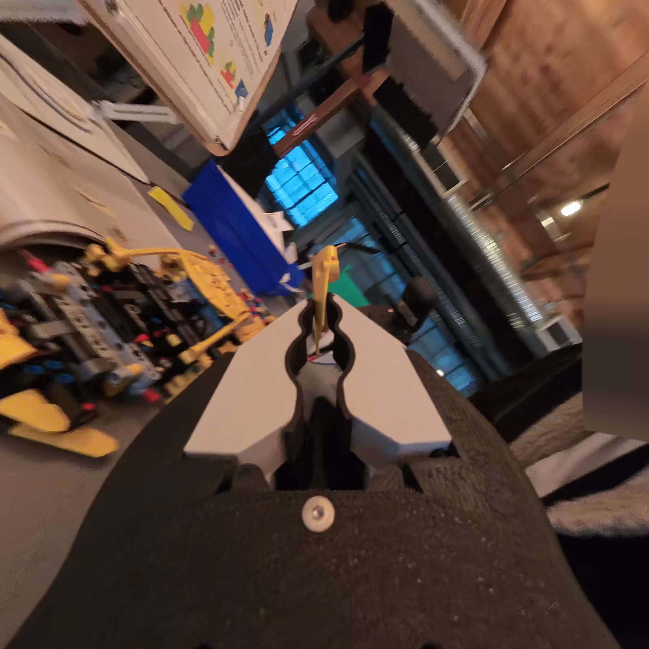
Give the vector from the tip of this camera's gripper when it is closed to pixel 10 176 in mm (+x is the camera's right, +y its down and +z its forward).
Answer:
(-186, -74, 9)

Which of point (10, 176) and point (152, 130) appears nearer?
point (10, 176)

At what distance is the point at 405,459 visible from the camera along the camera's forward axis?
64 mm

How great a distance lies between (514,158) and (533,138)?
13.64 inches

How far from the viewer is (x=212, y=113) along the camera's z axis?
410 mm

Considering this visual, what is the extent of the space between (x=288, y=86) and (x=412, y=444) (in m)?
6.484

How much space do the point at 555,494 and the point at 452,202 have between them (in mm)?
3869

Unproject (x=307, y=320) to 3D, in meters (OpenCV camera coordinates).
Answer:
(-0.007, -0.002, 0.117)

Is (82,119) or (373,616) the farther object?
(82,119)

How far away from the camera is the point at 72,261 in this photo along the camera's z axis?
20.3 centimetres

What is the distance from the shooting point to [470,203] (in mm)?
3787

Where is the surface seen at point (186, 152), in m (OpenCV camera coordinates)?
(-2.218, -2.762, 4.384)

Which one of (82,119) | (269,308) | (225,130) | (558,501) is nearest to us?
(558,501)

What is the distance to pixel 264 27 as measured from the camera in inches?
16.38

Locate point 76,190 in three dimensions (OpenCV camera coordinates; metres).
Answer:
(-0.221, -0.119, 0.243)

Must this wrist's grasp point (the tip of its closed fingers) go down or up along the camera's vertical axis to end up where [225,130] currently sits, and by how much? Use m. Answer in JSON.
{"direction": "up", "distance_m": 0.307}

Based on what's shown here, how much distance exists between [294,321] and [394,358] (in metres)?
0.042

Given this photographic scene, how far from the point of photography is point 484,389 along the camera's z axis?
0.434m

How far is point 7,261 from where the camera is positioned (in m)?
0.161

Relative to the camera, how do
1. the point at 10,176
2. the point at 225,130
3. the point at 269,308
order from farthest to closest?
the point at 269,308
the point at 225,130
the point at 10,176

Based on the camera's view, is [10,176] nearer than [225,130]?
Yes

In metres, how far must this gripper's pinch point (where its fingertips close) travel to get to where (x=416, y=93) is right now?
0.917

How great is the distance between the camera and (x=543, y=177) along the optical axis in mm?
3047

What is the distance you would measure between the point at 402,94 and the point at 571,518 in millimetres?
1007

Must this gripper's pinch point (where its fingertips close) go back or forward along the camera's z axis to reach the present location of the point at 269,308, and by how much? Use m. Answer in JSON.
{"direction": "forward", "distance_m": 0.472}

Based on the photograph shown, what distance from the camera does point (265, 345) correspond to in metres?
0.098

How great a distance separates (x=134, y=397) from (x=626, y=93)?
9.869 ft
